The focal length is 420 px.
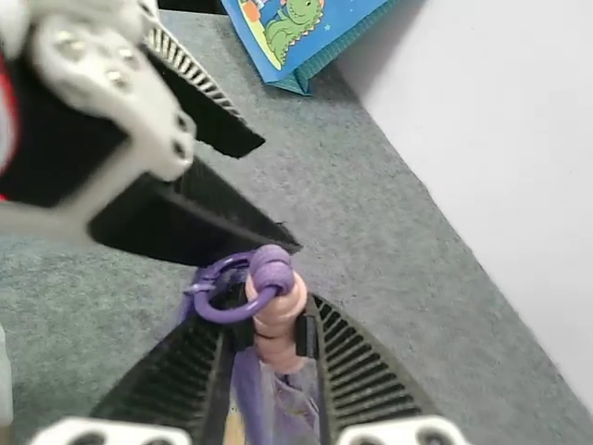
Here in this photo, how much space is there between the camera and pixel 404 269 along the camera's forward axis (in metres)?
0.447

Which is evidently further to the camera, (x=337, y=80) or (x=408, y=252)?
(x=337, y=80)

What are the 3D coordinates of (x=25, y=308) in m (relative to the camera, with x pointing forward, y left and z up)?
(0.300, 0.201, -0.061)

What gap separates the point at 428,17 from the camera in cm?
50.9

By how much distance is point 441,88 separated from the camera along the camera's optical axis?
0.516 metres

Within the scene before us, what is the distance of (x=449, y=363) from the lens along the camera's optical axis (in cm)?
40.1

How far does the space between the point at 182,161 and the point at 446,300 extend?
0.406m

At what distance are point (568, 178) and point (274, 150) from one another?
1.010ft

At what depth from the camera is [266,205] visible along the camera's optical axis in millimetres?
430

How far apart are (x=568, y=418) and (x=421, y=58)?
0.433 m

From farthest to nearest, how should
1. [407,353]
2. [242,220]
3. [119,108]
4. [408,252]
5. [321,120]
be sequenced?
[321,120] → [408,252] → [407,353] → [242,220] → [119,108]

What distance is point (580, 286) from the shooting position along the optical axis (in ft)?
1.432

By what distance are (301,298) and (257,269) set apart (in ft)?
0.052

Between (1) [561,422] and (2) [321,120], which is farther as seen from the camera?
(2) [321,120]

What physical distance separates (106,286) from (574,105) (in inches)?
17.85

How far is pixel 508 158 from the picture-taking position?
469mm

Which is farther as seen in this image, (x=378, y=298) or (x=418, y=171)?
(x=418, y=171)

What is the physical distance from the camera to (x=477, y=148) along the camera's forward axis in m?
0.495

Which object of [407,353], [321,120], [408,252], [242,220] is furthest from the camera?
[321,120]

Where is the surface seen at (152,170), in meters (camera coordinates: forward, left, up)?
(0.088, 0.032, 0.011)

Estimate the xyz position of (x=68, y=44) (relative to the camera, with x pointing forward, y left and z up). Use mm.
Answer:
(72, 41, 31)

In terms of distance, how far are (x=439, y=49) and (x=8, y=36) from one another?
518mm

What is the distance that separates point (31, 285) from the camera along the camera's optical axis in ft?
1.018
